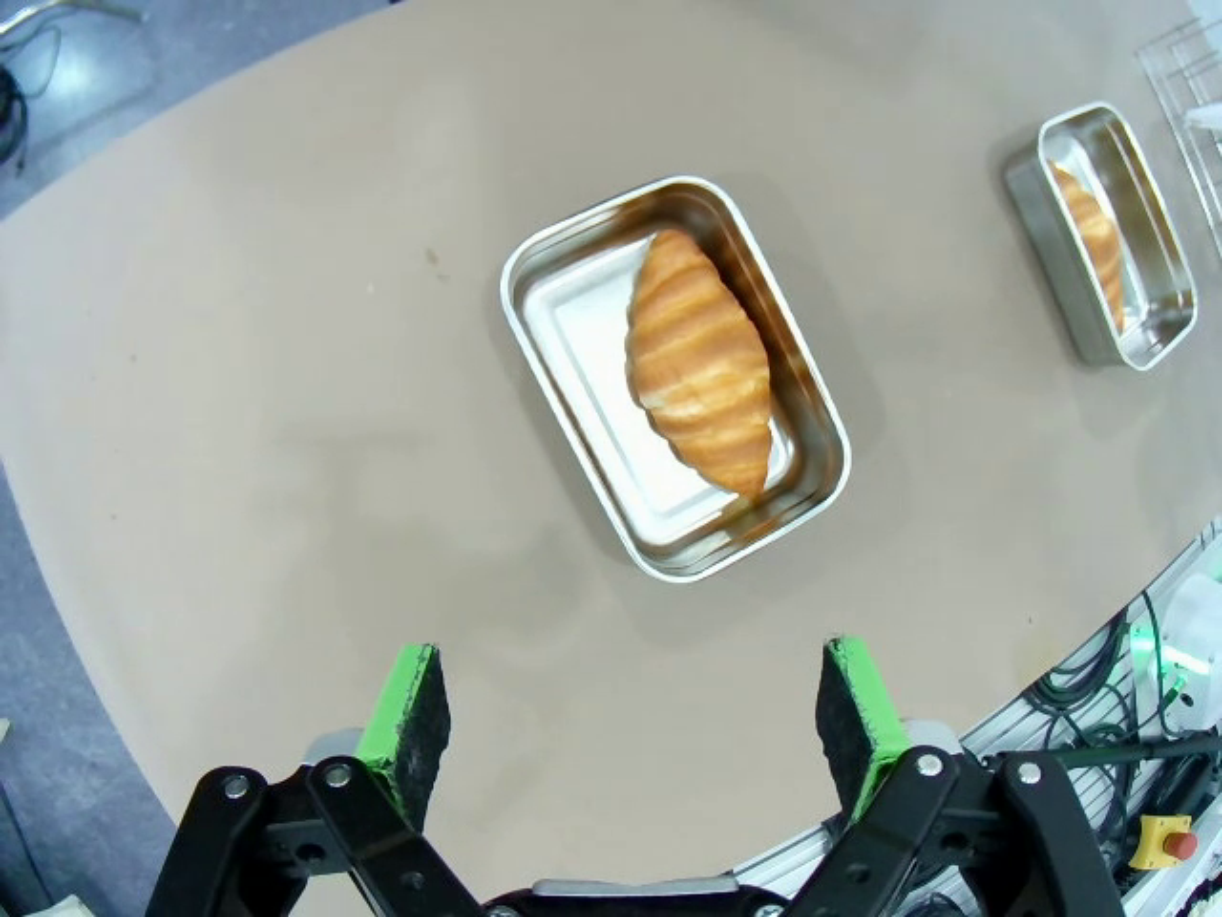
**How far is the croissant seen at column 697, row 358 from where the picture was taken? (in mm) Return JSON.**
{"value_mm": 339}

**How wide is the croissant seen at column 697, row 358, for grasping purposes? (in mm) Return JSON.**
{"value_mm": 68}

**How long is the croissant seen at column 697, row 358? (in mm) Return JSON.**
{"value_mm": 126}

